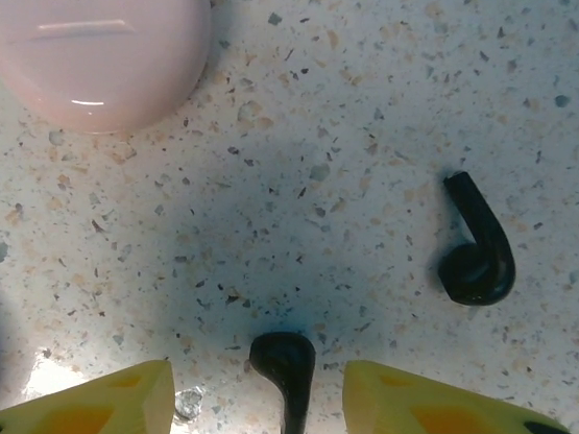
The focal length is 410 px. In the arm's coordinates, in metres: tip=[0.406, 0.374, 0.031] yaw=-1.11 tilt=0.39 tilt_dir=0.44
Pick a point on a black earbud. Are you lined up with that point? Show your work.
Black earbud: at (287, 376)
Spot straight below the gripper: (257, 367)
Error right in the image ≈ 0.007 m
Error up in the image ≈ -0.001 m
Image right, in the arm's axes = (cos(yaw), sin(yaw)) = (cos(-1.11), sin(-1.11)) = (0.445, -0.896)
Image up, in the arm's axes = (-sin(yaw), cos(yaw)) = (0.896, 0.445)
Move = error right × image right + error up × image up = 0.007 × (0.445, -0.896) + (-0.001) × (0.896, 0.445) = (0.002, -0.007) m
Target = tip + move = (0.406, 0.374) + (0.002, -0.007) = (0.408, 0.367) m
Distance to move = √(0.002² + (-0.007)²) = 0.007 m
Lined up (within 0.02 m)? 0.007 < 0.02, so yes
